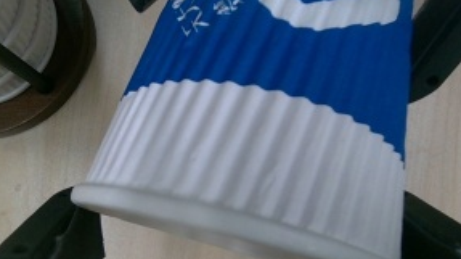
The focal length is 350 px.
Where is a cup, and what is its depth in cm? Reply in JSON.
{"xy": [252, 152], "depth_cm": 5.5}
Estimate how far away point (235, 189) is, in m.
0.054
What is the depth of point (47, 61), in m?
0.166
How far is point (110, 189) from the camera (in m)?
0.061
